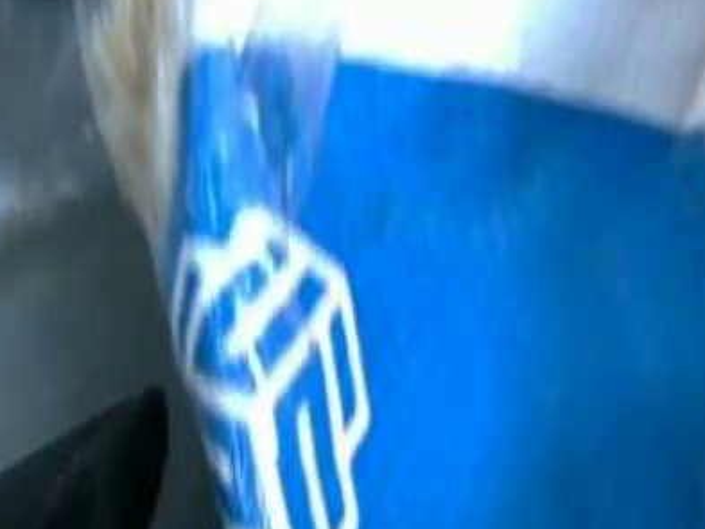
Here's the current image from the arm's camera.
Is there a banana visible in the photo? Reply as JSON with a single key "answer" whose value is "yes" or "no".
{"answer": "no"}
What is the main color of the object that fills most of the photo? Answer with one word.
Blue
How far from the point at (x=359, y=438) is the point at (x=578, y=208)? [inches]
1.3 in
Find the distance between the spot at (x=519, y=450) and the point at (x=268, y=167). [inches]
1.3 in
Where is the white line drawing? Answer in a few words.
On the large blue object
